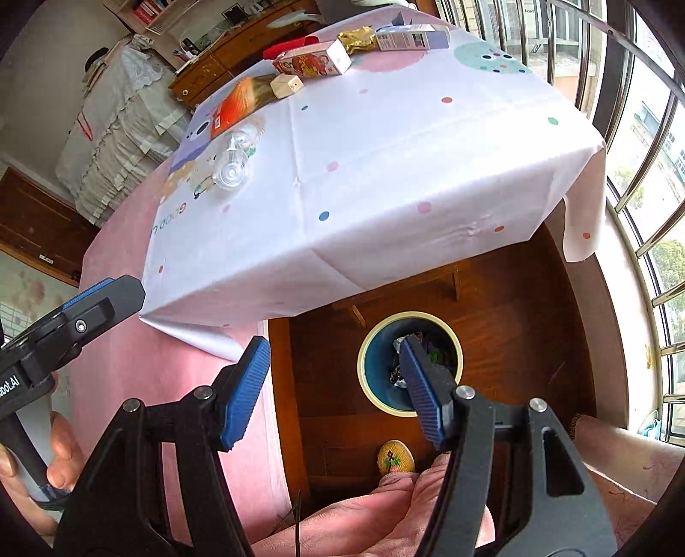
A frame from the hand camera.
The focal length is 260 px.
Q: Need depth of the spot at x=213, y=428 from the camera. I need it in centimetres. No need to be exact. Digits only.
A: 7
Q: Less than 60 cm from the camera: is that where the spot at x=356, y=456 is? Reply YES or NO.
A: NO
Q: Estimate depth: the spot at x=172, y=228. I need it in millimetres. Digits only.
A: 378
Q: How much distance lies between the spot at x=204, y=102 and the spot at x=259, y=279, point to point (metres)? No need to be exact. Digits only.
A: 0.72
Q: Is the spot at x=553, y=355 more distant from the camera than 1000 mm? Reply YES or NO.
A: NO
